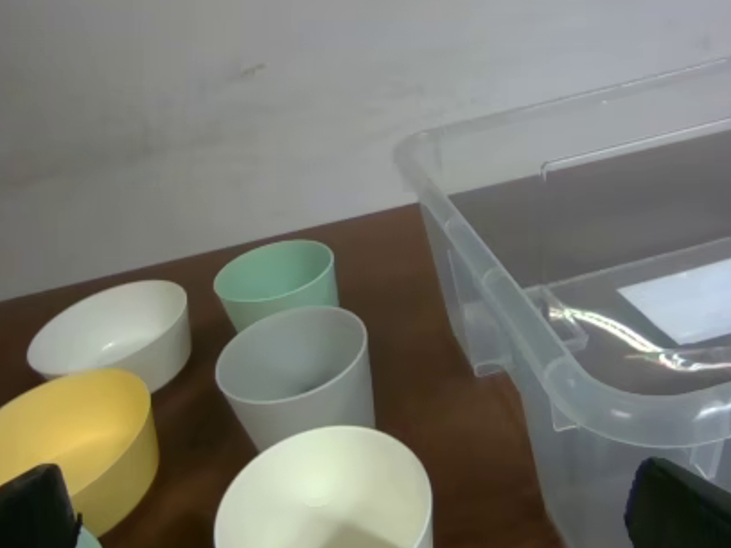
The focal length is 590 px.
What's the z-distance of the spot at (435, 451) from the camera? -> ~32.2 centimetres.
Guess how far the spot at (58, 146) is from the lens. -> ~56.6 centimetres.
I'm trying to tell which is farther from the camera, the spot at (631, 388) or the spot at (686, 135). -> The spot at (686, 135).
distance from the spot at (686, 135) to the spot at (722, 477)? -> ~29.7 centimetres.
